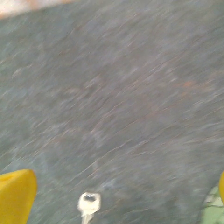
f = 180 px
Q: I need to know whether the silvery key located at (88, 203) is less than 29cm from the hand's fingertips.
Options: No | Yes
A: Yes
